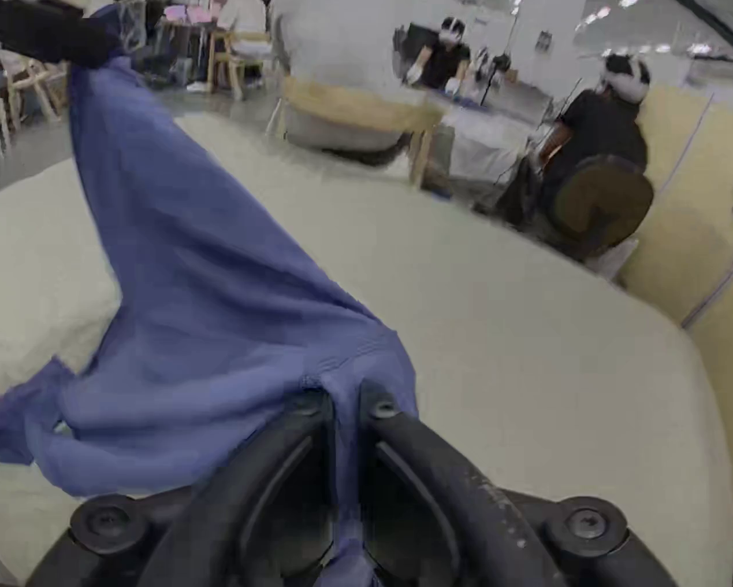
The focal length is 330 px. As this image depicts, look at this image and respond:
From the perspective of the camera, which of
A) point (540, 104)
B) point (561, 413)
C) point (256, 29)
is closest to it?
point (561, 413)

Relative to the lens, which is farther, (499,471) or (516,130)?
(516,130)

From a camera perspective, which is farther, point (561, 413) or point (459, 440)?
point (561, 413)

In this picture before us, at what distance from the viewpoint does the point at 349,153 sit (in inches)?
37.47

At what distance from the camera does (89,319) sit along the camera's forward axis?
39.4 centimetres

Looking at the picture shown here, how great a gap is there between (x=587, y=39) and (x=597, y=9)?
685 mm

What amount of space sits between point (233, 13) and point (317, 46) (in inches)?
98.04

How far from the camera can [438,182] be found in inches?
71.90

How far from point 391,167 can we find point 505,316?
662 millimetres

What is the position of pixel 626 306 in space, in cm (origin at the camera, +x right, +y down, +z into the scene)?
(75.1, 6.7, 76.3)

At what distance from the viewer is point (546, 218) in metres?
1.26

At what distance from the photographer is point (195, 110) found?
2280 mm

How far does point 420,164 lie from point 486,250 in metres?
0.49

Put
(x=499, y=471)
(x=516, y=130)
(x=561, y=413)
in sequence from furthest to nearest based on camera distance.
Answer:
(x=516, y=130)
(x=561, y=413)
(x=499, y=471)

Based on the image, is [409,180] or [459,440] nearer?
[459,440]

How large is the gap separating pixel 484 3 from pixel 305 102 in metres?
6.70

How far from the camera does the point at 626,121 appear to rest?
0.87 m

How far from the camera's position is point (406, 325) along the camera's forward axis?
0.55 m

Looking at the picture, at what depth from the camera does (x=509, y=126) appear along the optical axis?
6.400 ft

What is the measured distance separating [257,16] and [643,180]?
327.5 centimetres

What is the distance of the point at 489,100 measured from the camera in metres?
4.87

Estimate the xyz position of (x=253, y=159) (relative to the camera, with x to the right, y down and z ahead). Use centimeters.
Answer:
(-32.1, -37.3, 83.7)

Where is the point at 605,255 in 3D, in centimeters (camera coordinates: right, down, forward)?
(147.4, -18.2, 167.5)
